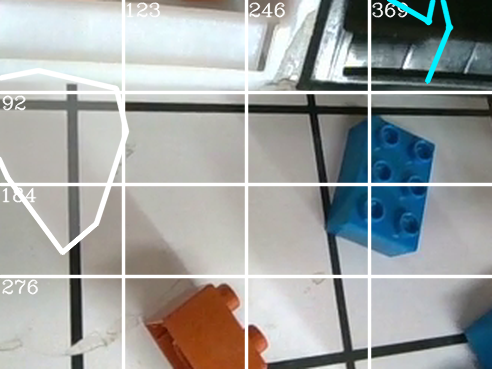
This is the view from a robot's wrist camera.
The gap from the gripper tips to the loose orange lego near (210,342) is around 9.4 centimeters.
